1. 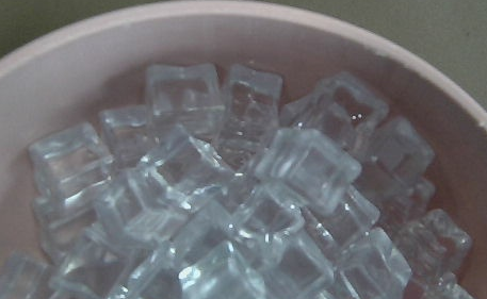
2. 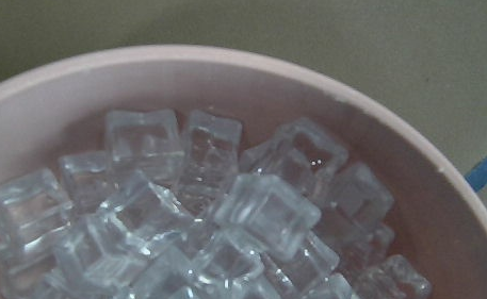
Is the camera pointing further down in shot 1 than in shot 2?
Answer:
yes
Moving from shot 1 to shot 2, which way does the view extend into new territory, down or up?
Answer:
up
